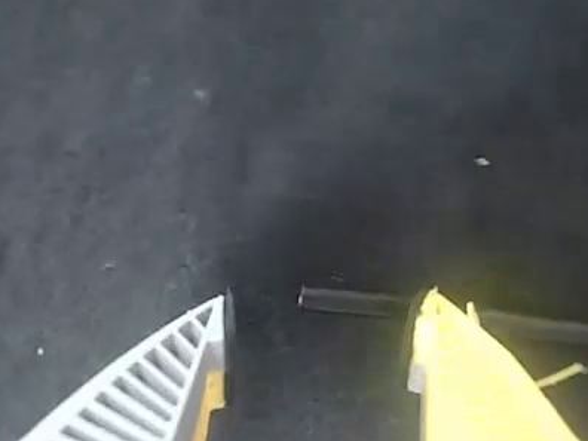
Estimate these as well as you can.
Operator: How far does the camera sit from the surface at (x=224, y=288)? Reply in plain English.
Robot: Depth: 0.122 m.
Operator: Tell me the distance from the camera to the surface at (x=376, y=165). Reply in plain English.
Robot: 0.115 m from the camera.
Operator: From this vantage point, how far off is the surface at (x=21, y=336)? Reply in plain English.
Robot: Estimated at 0.127 m.
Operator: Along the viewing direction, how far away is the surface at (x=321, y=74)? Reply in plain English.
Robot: 0.111 m from the camera.
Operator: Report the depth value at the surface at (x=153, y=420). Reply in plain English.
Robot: Roughly 0.093 m.
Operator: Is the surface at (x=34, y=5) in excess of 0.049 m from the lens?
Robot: Yes.
